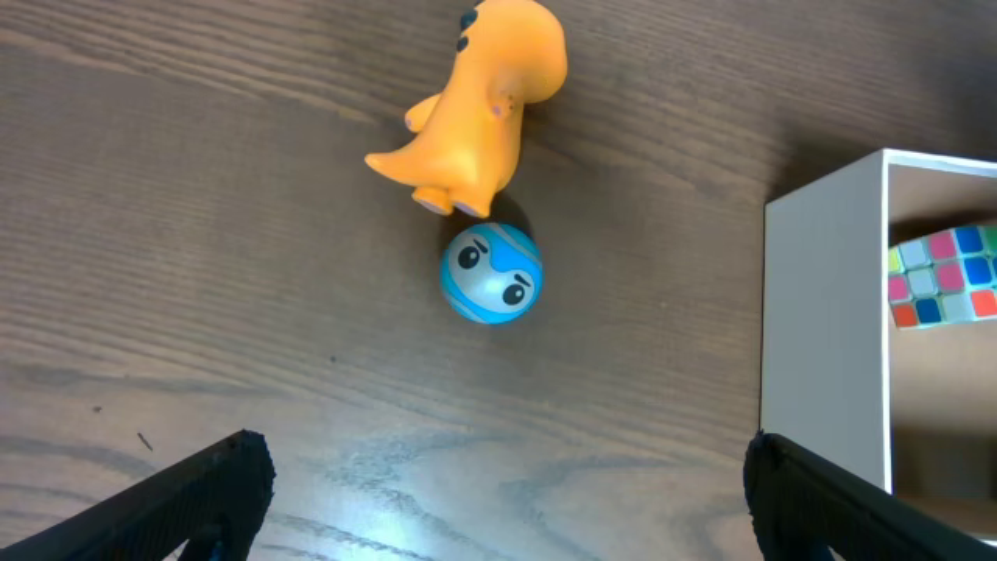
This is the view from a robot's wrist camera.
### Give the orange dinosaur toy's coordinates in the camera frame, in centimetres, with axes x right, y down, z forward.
(-2.4, -6.7, 27.6)

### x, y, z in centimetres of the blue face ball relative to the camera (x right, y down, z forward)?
(-0.5, -0.6, 26.6)

